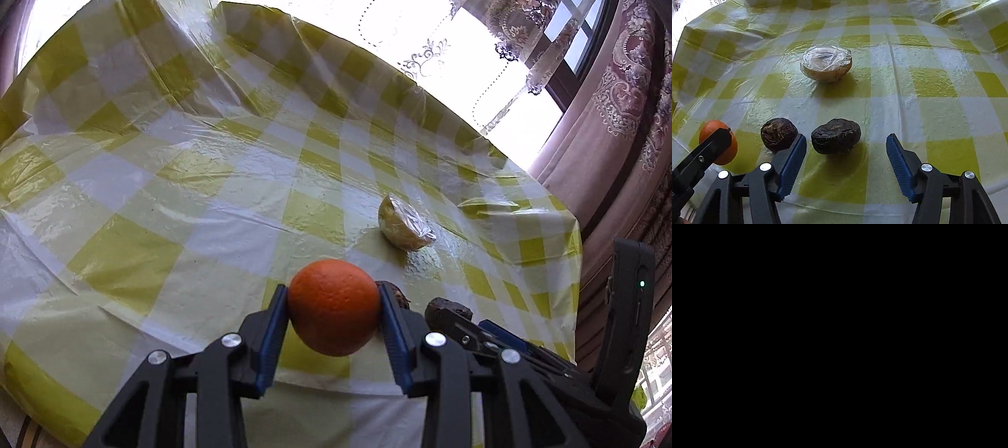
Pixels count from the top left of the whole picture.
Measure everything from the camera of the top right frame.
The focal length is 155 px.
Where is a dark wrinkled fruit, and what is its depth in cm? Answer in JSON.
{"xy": [836, 136], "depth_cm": 11.2}
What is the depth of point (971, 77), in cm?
17.2
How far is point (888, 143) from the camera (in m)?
0.111
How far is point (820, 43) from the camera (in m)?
0.286
